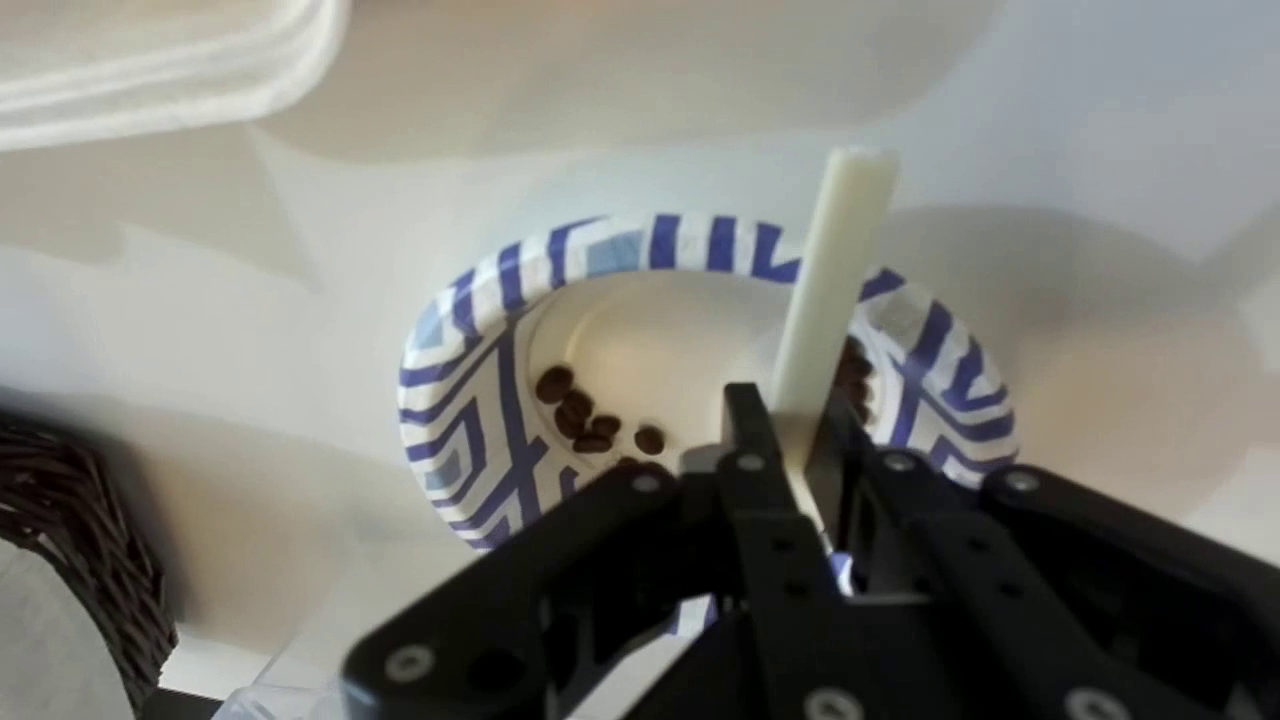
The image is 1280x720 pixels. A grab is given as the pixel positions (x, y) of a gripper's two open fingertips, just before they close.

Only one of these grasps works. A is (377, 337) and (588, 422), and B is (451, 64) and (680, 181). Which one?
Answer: A

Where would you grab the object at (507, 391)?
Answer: [[402, 260], [578, 336]]

